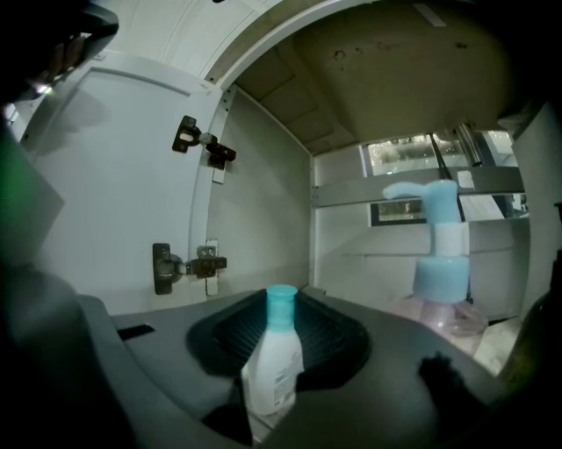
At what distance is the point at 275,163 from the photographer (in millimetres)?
326

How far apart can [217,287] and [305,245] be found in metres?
0.30

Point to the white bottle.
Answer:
(272,369)

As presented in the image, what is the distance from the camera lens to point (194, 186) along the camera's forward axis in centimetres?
15.4

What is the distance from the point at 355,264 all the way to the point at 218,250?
16.79 inches

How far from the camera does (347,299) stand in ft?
1.36

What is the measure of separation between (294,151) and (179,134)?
0.35m

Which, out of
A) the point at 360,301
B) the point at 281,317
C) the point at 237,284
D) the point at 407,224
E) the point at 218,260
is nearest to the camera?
the point at 281,317

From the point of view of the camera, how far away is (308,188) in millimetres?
471

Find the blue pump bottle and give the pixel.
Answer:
(439,262)

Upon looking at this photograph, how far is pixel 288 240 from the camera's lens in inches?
14.26

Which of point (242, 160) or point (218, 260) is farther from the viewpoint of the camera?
point (242, 160)

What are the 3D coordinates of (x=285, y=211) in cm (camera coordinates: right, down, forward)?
(0.6, -3.4, 35.6)

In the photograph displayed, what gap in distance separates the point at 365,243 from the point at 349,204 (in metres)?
0.14

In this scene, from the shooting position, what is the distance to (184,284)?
139 mm

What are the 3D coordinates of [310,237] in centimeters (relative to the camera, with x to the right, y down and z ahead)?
(9.6, 4.6, 46.9)

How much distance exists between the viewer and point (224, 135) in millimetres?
207

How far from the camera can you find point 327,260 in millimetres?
479

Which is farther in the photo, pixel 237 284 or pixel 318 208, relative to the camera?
pixel 318 208
